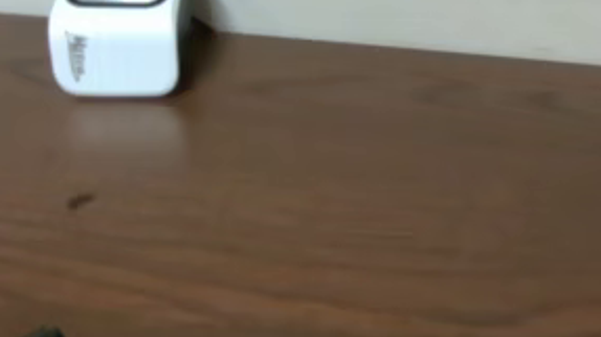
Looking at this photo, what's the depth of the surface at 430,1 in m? About 0.578 m
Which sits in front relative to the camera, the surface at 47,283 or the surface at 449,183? The surface at 47,283
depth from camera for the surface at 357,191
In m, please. About 0.422 m
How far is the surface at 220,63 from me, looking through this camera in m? About 0.578 m
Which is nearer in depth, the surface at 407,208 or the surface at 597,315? The surface at 597,315
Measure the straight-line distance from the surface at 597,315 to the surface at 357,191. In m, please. About 0.160 m
